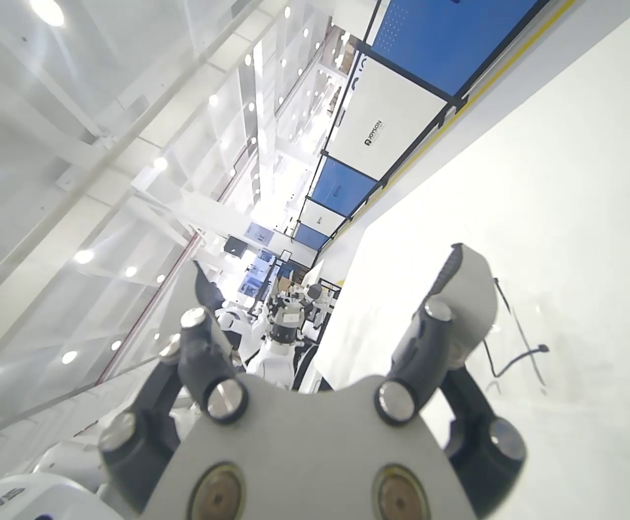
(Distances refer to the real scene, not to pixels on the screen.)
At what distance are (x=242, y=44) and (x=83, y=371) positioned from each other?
19.485 feet

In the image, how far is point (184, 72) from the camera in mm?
3243

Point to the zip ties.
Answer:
(521,357)

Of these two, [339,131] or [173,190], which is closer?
[339,131]

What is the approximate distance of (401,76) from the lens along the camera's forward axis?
210.0 centimetres

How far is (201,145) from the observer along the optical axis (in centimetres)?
388.6

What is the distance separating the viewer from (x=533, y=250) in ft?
0.84

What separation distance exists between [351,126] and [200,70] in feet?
8.11

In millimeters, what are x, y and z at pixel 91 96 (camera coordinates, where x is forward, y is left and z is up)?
(2472, 2685, 1681)

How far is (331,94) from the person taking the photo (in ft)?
17.67

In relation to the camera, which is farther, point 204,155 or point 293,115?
point 293,115

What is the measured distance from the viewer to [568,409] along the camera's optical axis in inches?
6.59

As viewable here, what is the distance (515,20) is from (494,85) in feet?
1.25

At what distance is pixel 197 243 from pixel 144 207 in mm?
1412

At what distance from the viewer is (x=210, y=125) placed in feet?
12.72

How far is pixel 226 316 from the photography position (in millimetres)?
1417

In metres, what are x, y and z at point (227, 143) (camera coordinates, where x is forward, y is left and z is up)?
(4.473, 2.083, 2.064)

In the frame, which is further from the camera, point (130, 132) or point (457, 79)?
point (130, 132)
